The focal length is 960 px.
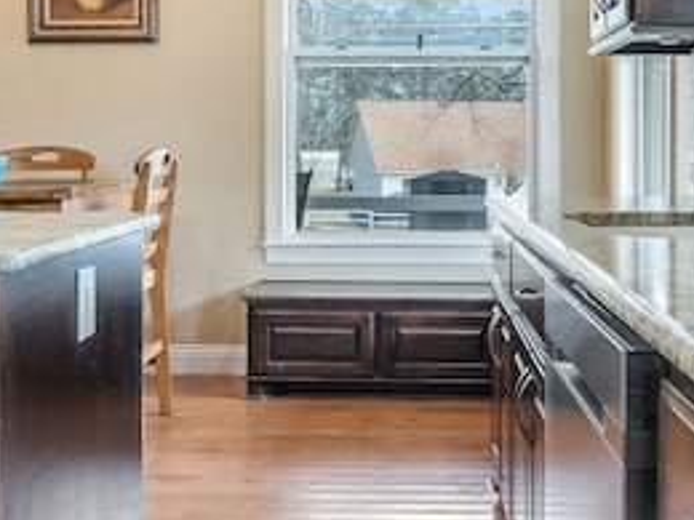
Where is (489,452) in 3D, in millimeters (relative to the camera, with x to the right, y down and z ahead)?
(479, 632, 3282)

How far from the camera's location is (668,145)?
339 centimetres

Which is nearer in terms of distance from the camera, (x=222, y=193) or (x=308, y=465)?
(x=308, y=465)

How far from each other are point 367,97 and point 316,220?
2.04ft

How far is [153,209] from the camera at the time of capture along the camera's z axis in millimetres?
3842

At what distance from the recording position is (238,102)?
4.39m

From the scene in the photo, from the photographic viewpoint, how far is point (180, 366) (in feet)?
14.9

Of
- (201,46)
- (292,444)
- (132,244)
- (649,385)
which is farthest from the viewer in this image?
(201,46)

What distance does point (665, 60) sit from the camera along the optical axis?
3.52 m

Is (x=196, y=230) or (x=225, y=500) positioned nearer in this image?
(x=225, y=500)

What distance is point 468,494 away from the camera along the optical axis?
9.62 feet

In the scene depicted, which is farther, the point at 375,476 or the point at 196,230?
the point at 196,230

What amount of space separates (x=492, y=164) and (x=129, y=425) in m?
2.72

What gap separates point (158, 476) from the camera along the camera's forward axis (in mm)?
3154

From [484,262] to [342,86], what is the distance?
105 cm

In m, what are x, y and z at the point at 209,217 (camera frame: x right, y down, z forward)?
(-0.63, -0.21, 4.46)

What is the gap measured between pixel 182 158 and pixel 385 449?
1782 millimetres

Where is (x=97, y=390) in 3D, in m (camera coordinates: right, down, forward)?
(-0.48, 0.25, 1.89)

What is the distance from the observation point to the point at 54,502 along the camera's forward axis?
1.70 metres

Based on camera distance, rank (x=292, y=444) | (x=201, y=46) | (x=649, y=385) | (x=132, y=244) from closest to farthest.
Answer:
(x=649, y=385) → (x=132, y=244) → (x=292, y=444) → (x=201, y=46)

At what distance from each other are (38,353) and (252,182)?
2.90 meters

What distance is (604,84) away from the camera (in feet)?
14.0

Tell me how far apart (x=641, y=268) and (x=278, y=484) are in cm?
199
